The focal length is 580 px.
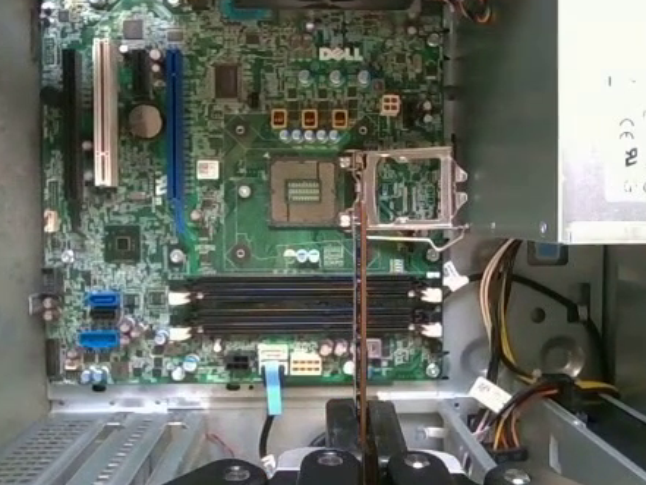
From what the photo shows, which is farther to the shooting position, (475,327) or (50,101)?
(475,327)

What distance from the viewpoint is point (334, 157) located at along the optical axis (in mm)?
352

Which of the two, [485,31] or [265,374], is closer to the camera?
[485,31]

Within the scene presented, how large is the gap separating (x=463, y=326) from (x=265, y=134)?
173 mm

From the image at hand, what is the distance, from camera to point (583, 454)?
275 millimetres

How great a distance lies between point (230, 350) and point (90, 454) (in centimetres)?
9.5

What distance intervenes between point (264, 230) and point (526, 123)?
169 millimetres

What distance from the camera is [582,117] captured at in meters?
0.21

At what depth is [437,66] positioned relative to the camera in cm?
35.1

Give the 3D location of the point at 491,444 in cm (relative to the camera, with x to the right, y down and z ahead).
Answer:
(10.0, 12.0, 34.4)

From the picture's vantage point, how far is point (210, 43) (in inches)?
13.69

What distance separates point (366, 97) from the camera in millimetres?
352

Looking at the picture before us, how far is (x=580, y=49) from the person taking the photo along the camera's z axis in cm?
21.3

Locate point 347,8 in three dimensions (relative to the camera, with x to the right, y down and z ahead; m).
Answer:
(0.013, -0.124, 0.305)

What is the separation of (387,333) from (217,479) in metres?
0.26

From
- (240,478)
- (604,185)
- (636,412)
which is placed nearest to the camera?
(240,478)

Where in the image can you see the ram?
[361, 292]

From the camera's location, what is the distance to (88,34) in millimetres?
344
